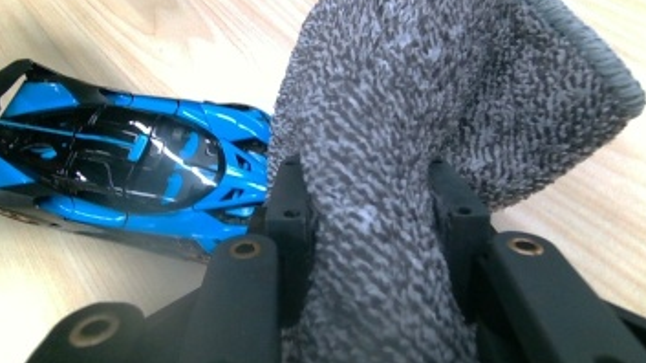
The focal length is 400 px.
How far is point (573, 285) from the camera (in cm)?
6.1
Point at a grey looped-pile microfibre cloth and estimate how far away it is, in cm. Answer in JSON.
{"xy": [447, 66], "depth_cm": 9.4}
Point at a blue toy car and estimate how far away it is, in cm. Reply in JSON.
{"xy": [101, 162], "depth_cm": 15.5}
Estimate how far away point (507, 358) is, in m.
0.062
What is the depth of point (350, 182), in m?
0.082
